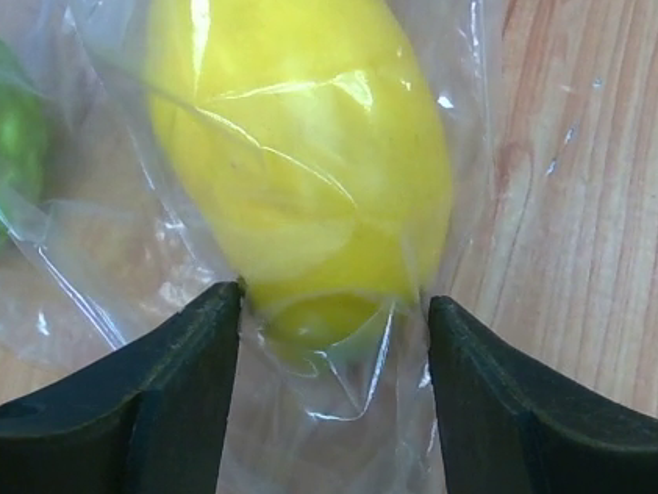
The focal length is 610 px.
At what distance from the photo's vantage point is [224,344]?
127 mm

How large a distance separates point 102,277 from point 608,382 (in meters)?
0.15

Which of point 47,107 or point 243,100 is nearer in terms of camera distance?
point 243,100

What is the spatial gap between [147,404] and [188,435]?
0.02m

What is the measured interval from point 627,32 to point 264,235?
11.8 cm

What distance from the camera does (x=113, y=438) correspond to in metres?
0.07

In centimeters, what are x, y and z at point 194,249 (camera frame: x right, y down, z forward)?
(-4.1, 0.1, 18.7)

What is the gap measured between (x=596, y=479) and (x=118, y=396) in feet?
0.19

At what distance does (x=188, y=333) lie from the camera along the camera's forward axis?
0.11m

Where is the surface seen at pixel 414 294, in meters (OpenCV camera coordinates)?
(0.021, 0.011, 0.148)

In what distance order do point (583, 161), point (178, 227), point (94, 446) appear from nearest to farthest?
1. point (94, 446)
2. point (583, 161)
3. point (178, 227)

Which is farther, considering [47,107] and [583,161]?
[47,107]

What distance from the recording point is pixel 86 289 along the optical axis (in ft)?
0.64

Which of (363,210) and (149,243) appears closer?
(363,210)

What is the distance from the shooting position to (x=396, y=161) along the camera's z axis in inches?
5.18

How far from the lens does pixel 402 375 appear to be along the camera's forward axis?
164 millimetres

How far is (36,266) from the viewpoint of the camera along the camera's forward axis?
0.659 feet

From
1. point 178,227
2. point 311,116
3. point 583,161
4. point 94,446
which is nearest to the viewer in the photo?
point 94,446

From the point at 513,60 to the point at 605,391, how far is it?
0.310ft

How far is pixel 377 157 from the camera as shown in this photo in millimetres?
130

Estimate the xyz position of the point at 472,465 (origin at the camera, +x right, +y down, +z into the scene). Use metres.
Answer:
(0.023, 0.035, 0.099)

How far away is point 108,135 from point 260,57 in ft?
0.31

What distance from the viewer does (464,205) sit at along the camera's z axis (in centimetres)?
17.0
